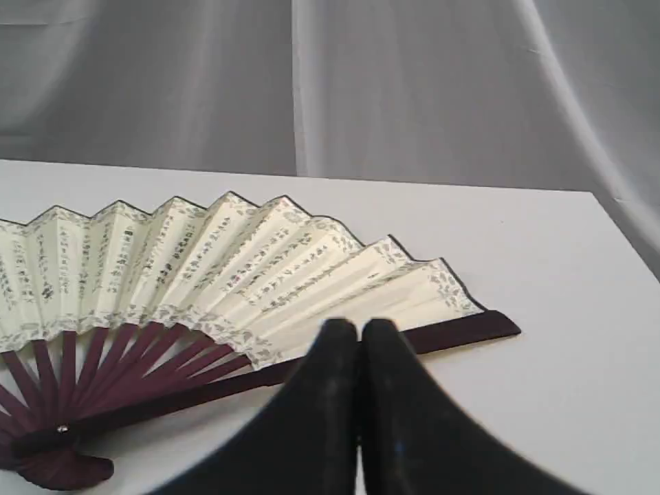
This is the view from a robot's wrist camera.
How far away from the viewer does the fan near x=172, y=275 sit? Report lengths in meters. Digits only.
0.490
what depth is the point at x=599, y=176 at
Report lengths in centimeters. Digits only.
138.9
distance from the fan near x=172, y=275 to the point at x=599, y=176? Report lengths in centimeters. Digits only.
117.2
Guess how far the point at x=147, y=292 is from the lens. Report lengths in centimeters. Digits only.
46.7
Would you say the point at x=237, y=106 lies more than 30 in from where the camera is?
yes
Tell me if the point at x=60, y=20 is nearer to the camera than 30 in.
no
